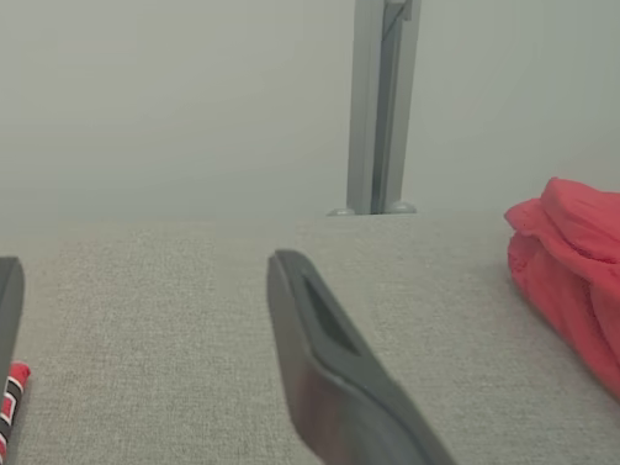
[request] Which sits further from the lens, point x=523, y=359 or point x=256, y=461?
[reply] point x=523, y=359
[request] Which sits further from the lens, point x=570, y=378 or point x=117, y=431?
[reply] point x=570, y=378
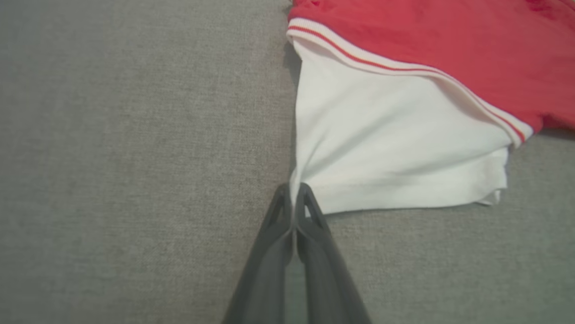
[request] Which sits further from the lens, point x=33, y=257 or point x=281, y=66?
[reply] point x=281, y=66
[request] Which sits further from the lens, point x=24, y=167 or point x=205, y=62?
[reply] point x=205, y=62
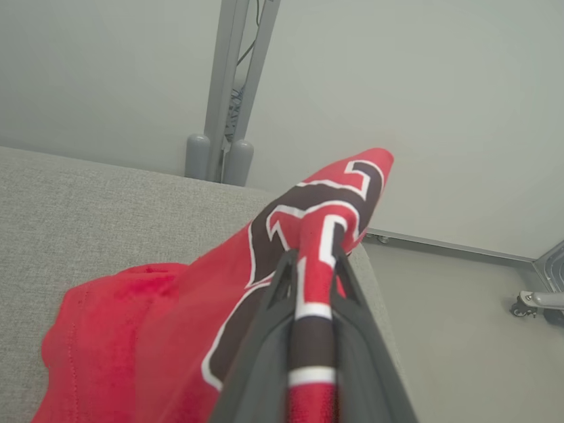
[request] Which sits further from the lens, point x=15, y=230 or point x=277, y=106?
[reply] point x=277, y=106
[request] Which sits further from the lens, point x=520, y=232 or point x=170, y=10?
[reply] point x=520, y=232
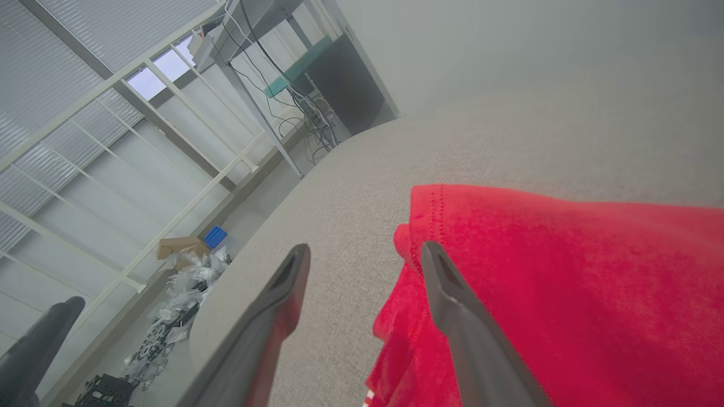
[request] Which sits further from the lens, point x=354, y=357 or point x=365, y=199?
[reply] point x=365, y=199
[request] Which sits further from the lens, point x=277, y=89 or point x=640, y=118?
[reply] point x=277, y=89
